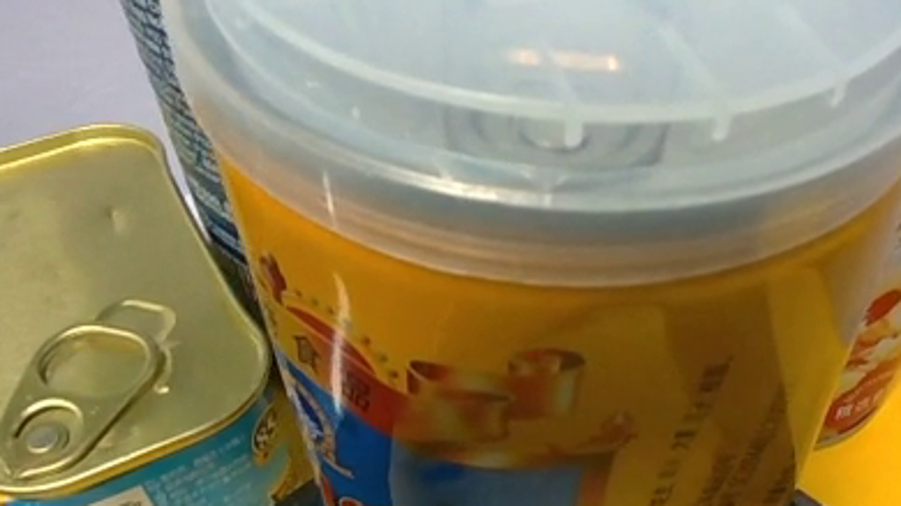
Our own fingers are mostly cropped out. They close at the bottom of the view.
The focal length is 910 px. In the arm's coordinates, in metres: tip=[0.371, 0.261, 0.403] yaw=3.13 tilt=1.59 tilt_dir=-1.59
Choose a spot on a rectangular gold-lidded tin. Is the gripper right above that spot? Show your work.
Rectangular gold-lidded tin: pixel (112, 398)
Where the gripper would land: (549, 493)
Gap right in the picture ≈ -0.079 m
Gap up in the picture ≈ 0.021 m
Picture right, in the arm's axes = (cos(yaw), sin(yaw)) = (cos(3.13), sin(3.13)) = (-1.000, 0.012)
Picture up, in the arm's axes = (-sin(yaw), cos(yaw)) = (-0.012, -1.000)
Move = gap right × picture right + gap up × picture up = -0.079 × (-1.000, 0.012) + 0.021 × (-0.012, -1.000) = (0.079, -0.022) m
Target = tip + move = (0.371, 0.261) + (0.079, -0.022) = (0.450, 0.239) m
Distance to move = √(0.079² + (-0.022)²) = 0.082 m
Lined up (within 0.02 m)? 0.082 ≥ 0.02, so no
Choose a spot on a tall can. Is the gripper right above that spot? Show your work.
Tall can: pixel (569, 93)
Where the gripper would land: (549, 493)
Gap right in the picture ≈ 0.002 m
Gap up in the picture ≈ -0.028 m (measured in the arm's xy plane; from this camera angle, the point appears above the landing spot)
Picture right, in the arm's axes = (cos(yaw), sin(yaw)) = (cos(3.13), sin(3.13)) = (-1.000, 0.012)
Picture up, in the arm's axes = (-sin(yaw), cos(yaw)) = (-0.012, -1.000)
Move = gap right × picture right + gap up × picture up = 0.002 × (-1.000, 0.012) + (-0.028) × (-0.012, -1.000) = (-0.002, 0.028) m
Target = tip + move = (0.371, 0.261) + (-0.002, 0.028) = (0.369, 0.289) m
Distance to move = √((-0.002)² + 0.028²) = 0.028 m
Lined up (within 0.02 m)? 0.028 ≥ 0.02, so no
